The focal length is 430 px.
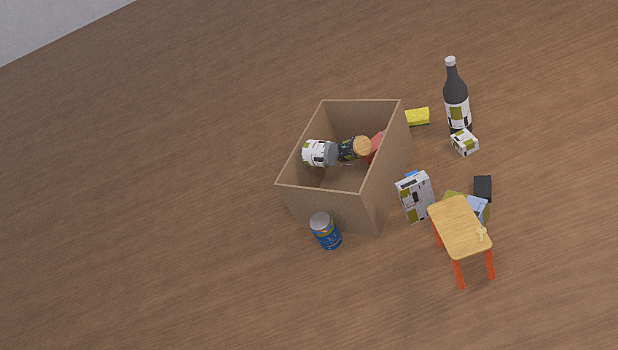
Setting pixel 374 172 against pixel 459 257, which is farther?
pixel 374 172

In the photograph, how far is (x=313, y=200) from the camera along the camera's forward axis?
1311 mm

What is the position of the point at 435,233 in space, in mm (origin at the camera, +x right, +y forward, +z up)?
(353, 1190, -164)

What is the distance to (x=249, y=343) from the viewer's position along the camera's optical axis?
1254 millimetres

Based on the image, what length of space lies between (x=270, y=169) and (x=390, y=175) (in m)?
0.563

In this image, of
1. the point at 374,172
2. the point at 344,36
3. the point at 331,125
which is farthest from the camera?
the point at 344,36

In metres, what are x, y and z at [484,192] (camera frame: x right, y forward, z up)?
(0.525, 1.270, -0.051)

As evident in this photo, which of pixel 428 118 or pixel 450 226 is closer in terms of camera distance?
pixel 450 226

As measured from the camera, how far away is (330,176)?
5.200 ft

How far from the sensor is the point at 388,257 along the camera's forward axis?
127.4cm

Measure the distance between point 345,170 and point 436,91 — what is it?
49.4 centimetres

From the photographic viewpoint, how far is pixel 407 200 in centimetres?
124.1

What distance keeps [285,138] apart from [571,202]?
3.564 feet

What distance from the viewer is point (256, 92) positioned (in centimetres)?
217.4

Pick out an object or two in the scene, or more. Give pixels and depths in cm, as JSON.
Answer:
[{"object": "sponge", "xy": [417, 117], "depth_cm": 158.7}, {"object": "jar", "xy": [353, 148], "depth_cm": 134.2}, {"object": "box", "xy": [415, 196], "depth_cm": 123.8}]

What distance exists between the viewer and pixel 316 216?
1320mm

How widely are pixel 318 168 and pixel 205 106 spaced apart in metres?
0.986

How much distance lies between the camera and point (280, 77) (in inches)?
86.10
